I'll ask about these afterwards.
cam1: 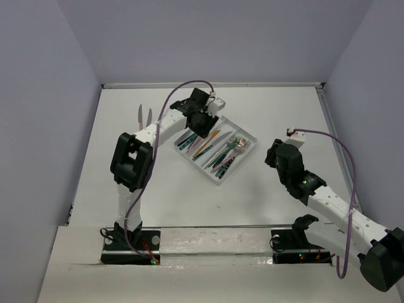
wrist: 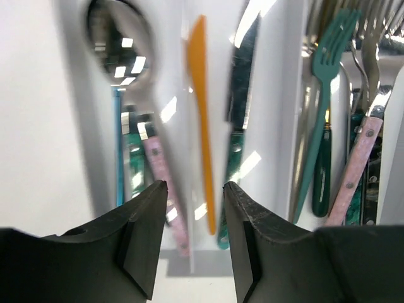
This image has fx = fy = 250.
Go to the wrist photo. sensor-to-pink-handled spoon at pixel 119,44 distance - 17 centimeters
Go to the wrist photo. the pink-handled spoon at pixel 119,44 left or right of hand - left
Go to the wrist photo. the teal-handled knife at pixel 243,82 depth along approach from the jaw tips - 9 centimeters
